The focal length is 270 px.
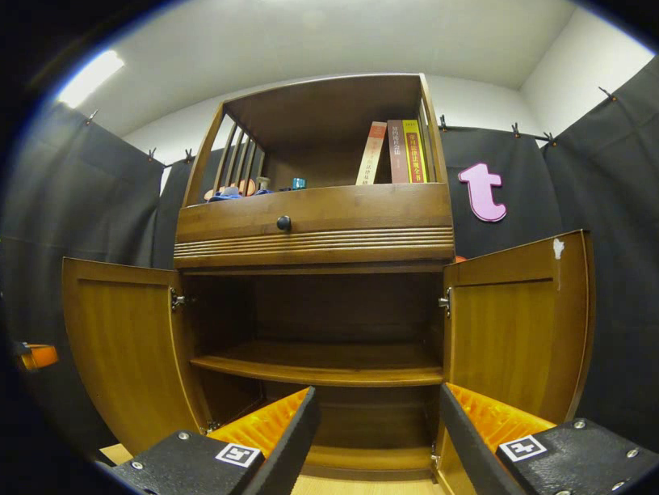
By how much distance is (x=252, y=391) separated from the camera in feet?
2.471

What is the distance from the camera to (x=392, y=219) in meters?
0.417

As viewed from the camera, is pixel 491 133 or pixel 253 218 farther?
pixel 491 133

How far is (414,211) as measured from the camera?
413 mm

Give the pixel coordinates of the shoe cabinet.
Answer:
(316,226)

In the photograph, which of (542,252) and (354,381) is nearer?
(542,252)

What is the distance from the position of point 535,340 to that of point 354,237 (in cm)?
31.7

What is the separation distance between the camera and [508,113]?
1631 millimetres

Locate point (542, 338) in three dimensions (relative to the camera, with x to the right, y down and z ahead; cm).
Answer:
(16.7, 8.0, 14.2)

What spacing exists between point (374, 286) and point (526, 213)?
28.79 inches

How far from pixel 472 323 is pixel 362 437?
56.7 cm

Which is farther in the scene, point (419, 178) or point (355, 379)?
point (419, 178)

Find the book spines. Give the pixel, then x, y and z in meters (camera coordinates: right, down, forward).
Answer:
(392,152), at (0.155, -0.283, 0.619)

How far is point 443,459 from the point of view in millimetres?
324

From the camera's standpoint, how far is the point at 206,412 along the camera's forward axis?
476 mm

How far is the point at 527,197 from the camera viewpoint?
85.7 centimetres

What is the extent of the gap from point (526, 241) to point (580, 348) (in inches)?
37.44

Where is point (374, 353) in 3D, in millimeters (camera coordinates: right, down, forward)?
(110, 313, 614)

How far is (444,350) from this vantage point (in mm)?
398
